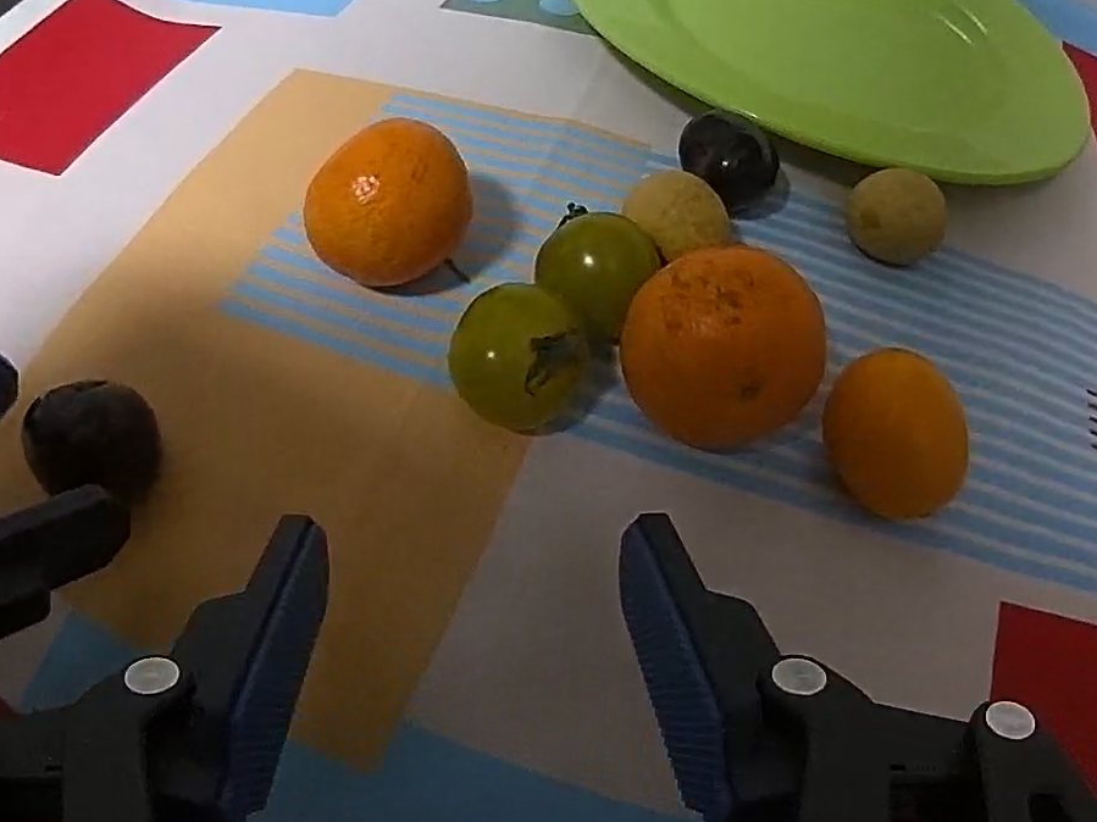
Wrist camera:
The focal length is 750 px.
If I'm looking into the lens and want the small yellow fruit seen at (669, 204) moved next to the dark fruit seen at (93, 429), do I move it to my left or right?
right

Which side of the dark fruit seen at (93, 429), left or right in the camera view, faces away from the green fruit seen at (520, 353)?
left

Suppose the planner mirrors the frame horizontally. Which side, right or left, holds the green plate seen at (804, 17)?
left

